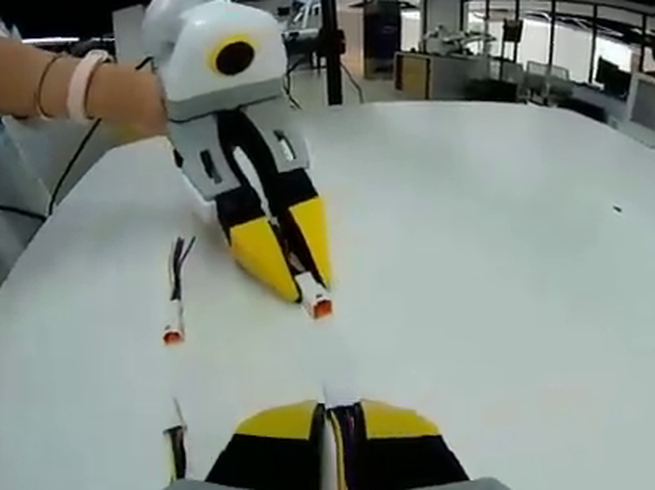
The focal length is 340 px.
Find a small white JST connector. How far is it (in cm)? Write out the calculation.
Location: (316, 301)
Opposite edges: (300, 273), (325, 316)
Size in the image = √((325 − 300)² + (316 − 273)²) = 50 px
Real size ≈ 2.7 cm
Depth = focal length × real size / size in the image = 340 × 2.7 / 50 = 18.4 cm
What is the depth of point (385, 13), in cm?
495.1
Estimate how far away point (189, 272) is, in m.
0.209
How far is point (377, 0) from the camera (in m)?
4.855
